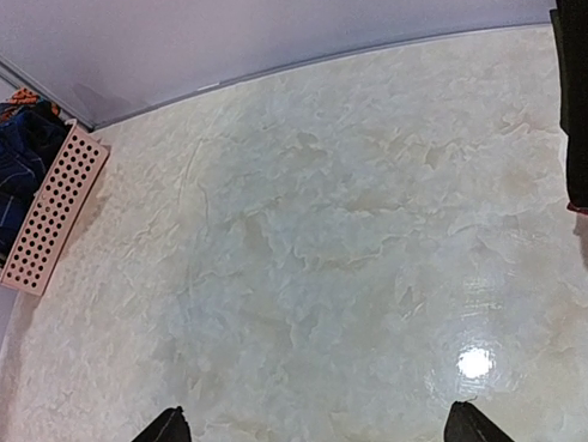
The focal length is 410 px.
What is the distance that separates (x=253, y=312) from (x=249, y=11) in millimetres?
326

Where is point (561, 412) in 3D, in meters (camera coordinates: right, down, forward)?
(0.153, 0.111, 0.183)

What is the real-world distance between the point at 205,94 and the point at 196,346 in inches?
13.84

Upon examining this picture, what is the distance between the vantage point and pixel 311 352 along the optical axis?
0.29 m

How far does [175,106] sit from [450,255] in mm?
470

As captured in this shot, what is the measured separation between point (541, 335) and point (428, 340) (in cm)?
7.4

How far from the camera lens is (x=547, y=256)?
22.7 centimetres

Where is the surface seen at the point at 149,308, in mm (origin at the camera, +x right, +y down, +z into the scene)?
(-155, 93, 411)

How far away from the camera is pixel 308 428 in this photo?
264 mm

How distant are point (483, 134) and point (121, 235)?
1.442ft

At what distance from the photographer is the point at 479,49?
0.33m

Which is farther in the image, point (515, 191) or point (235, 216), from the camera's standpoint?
point (235, 216)

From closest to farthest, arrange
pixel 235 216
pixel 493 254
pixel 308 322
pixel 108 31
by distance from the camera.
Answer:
1. pixel 493 254
2. pixel 308 322
3. pixel 235 216
4. pixel 108 31

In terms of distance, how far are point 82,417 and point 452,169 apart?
1.550 feet

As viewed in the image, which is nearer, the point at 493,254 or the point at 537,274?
the point at 537,274

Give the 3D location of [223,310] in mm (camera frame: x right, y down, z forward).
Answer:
(-63, 79, 354)

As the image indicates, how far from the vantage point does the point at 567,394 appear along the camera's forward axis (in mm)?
185

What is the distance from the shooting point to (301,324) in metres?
0.31

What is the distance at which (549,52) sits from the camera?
0.933 ft

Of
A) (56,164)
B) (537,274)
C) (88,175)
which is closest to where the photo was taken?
(537,274)

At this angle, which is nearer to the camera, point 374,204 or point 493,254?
point 493,254

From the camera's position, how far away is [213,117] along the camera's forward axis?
1.653 feet

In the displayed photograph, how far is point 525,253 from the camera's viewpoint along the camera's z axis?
0.24 metres
